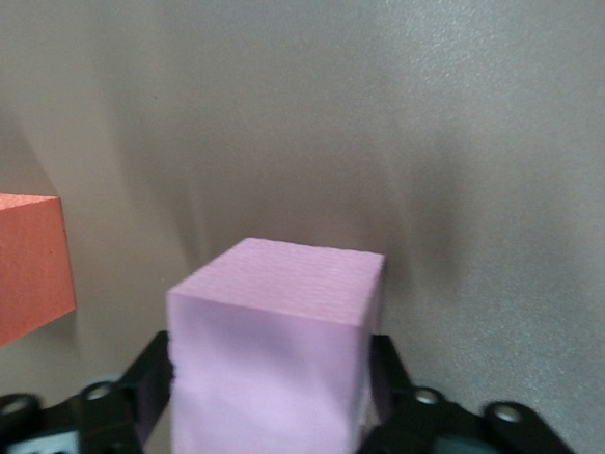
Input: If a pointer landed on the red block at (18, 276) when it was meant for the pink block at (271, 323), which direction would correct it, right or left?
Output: right
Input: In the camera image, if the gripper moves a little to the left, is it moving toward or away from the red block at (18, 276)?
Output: toward
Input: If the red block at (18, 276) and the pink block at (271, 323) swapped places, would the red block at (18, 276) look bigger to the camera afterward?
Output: yes
